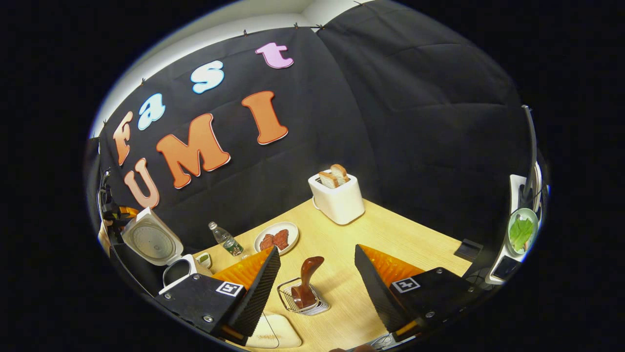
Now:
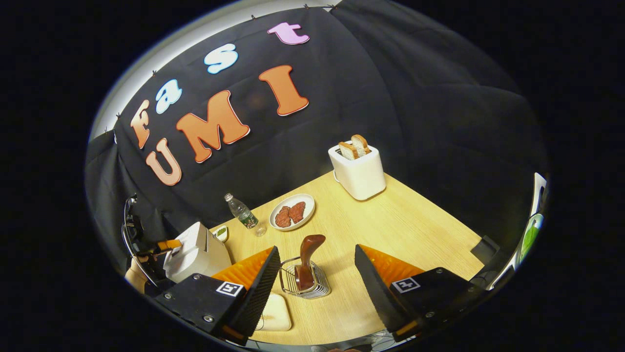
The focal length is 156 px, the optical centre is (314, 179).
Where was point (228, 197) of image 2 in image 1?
[213, 226]
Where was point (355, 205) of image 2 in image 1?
[337, 229]
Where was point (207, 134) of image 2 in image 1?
[187, 159]
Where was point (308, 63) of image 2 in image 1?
[290, 89]
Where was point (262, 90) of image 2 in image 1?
[244, 116]
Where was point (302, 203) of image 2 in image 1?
[286, 231]
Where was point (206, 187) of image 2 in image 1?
[186, 213]
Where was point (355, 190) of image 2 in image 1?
[336, 215]
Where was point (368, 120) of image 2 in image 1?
[345, 148]
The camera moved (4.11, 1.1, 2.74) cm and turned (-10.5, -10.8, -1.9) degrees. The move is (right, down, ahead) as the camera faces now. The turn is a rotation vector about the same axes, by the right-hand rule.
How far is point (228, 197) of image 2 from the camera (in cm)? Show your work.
Same point in image 1: (213, 226)
Lens distortion: too large to triangulate
Estimated depth ≈ 49.2 cm
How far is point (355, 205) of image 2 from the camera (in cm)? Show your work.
Same point in image 1: (337, 229)
Lens distortion: too large to triangulate
Estimated depth ≈ 48.5 cm
